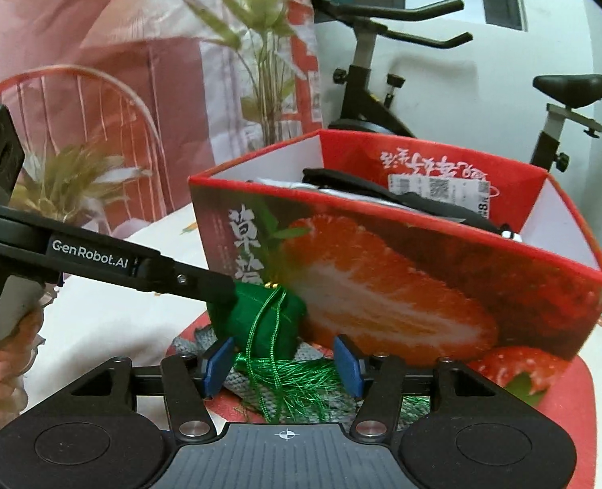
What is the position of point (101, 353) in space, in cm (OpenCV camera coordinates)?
(-18.9, 10.0, 22.4)

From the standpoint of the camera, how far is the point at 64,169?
30.6 centimetres

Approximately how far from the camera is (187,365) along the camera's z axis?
0.09 m

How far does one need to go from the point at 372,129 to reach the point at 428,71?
378mm

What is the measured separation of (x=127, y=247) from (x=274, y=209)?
9.8 centimetres

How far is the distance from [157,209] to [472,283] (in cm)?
47.9

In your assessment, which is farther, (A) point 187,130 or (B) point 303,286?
(A) point 187,130

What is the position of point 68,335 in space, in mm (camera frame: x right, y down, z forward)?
(-250, 94, 241)

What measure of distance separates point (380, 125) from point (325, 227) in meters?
0.76

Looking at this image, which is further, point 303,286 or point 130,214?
point 130,214

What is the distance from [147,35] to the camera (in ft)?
1.12

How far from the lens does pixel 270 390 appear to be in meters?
0.16

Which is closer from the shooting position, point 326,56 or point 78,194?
point 78,194

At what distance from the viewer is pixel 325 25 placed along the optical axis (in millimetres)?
943

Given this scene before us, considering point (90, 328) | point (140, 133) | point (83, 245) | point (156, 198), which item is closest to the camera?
point (83, 245)

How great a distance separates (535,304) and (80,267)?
0.21m

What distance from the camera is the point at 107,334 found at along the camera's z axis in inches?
9.68

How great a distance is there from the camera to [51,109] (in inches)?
10.28

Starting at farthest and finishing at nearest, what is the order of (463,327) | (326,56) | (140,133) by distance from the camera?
1. (326,56)
2. (140,133)
3. (463,327)

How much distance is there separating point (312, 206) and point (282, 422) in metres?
0.13

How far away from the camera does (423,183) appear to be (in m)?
0.33

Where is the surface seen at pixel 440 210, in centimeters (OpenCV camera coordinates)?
(11.9, -3.1, 23.6)

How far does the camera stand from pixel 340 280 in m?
0.18
